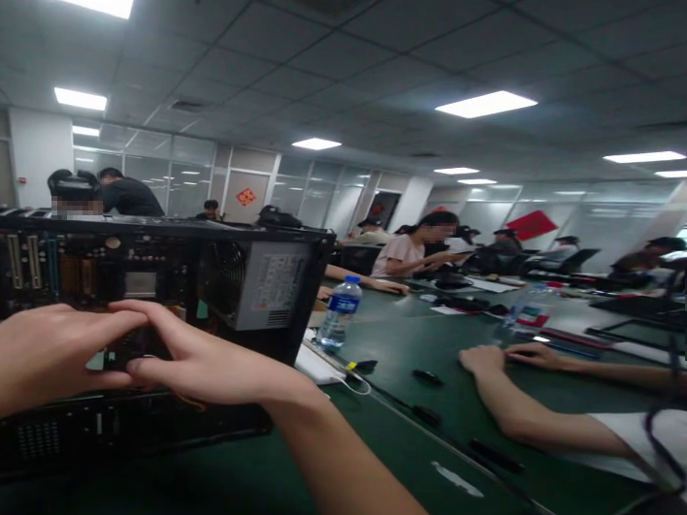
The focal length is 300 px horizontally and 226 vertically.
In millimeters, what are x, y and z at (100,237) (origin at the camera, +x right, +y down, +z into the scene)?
(-286, -43, 306)

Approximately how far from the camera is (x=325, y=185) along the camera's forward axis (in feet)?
27.149

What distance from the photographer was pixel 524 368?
3.262 feet

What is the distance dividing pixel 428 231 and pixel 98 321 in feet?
7.998

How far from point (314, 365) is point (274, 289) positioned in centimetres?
35.1

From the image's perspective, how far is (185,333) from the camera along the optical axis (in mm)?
195

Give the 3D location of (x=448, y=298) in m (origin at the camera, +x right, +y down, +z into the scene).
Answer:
(0.430, 0.260, 1.707)

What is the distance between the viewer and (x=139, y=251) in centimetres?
34.3

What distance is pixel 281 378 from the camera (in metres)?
0.201

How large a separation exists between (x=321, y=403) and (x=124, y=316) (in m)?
0.163

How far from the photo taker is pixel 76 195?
2.591 ft

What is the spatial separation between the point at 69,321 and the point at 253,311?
203mm

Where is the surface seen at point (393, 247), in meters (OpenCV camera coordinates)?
(0.302, -0.074, 2.511)

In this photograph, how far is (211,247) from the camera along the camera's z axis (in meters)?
0.389

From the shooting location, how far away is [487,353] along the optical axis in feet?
2.906

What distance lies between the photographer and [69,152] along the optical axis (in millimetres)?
3820
